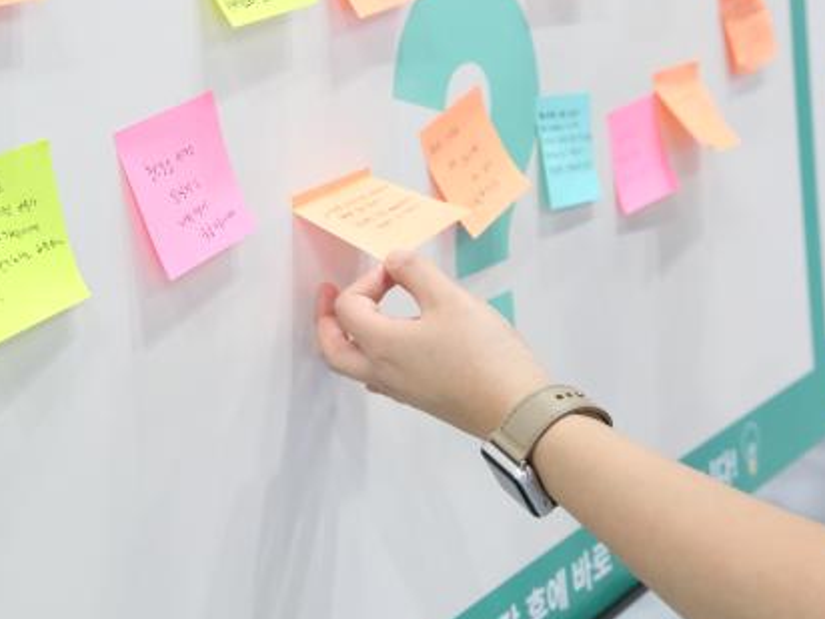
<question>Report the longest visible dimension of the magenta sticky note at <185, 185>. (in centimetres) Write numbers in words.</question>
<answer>seven centimetres</answer>
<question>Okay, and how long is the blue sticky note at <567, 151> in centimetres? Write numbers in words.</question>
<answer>seven centimetres</answer>
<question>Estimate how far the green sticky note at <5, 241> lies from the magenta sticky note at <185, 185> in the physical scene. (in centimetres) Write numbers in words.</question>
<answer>eleven centimetres</answer>
